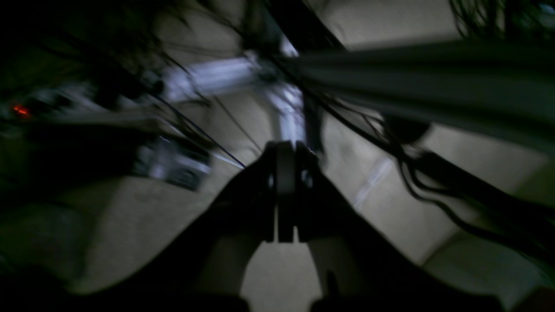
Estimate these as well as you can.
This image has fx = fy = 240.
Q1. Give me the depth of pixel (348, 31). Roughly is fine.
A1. Pixel (348, 31) sits about 234 mm away.

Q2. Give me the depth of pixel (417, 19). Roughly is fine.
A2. Pixel (417, 19) sits about 243 mm away.

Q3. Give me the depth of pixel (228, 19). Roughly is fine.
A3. Pixel (228, 19) sits about 213 mm away.

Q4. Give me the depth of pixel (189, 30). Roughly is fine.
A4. Pixel (189, 30) sits about 210 mm away.

